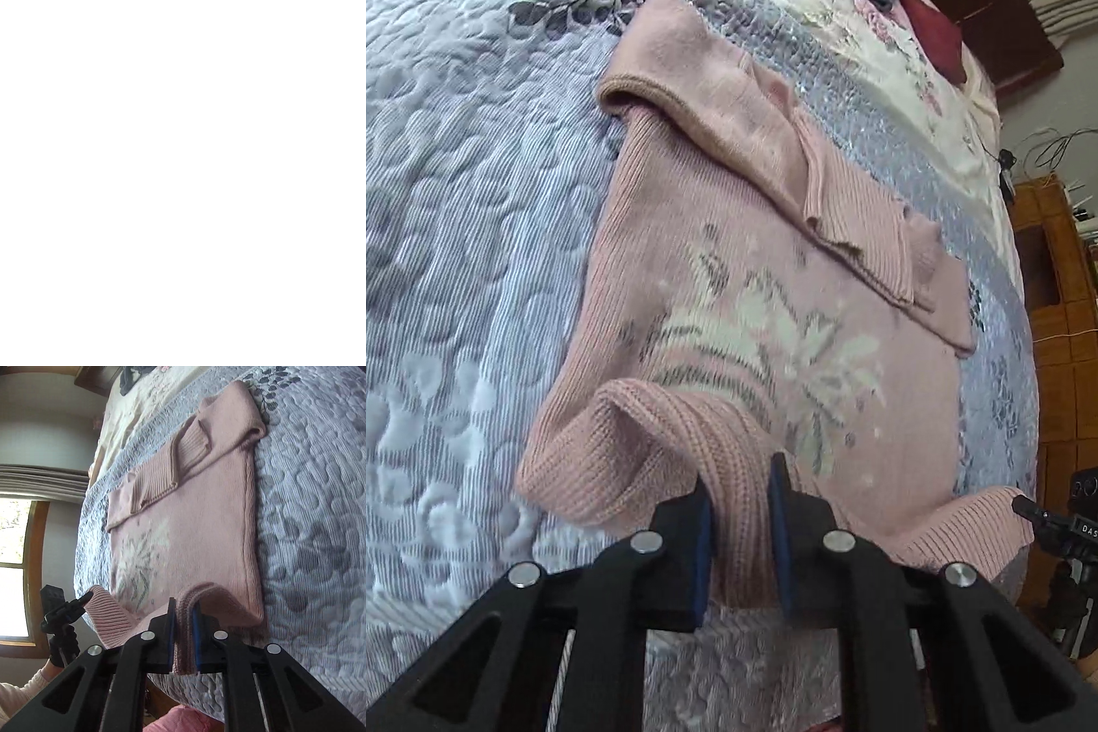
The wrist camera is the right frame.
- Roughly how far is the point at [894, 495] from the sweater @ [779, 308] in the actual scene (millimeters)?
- 194 millimeters or so.
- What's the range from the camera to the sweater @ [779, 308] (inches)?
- Roughly 10.0 inches.
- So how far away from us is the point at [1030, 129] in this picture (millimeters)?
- The camera is 1457 millimeters from the point at [1030, 129].
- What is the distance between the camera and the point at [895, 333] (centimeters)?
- Around 37.1 centimeters.
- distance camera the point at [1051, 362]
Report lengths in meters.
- It's 1.468 meters away.
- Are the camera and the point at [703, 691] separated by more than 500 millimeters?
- No
